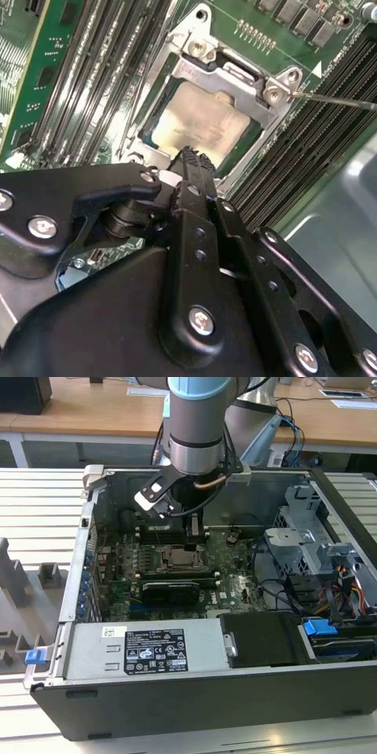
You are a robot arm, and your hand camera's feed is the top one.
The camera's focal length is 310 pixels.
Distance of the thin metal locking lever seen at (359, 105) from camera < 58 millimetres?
Nope
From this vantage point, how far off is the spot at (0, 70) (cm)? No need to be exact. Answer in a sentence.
From the viewpoint of this photo, the spot at (0, 70) is 15 centimetres away.
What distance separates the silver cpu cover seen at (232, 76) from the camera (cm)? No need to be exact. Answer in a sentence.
The distance between the lens and the silver cpu cover seen at (232, 76) is 16 centimetres.
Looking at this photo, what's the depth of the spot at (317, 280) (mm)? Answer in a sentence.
The spot at (317, 280) lies at roughly 109 millimetres from the camera.
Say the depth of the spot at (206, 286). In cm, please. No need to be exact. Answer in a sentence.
From the lens, the spot at (206, 286) is about 7 centimetres away.
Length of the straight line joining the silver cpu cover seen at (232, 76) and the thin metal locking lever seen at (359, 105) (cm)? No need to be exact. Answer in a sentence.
From the silver cpu cover seen at (232, 76) to the thin metal locking lever seen at (359, 105) it is 6 centimetres.
